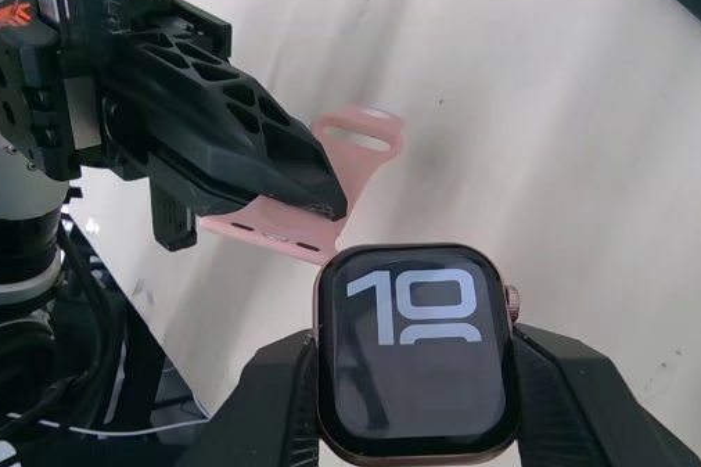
1. Let's figure out how wide the watch is. Answer in cm. No need to be exact.
About 3 cm
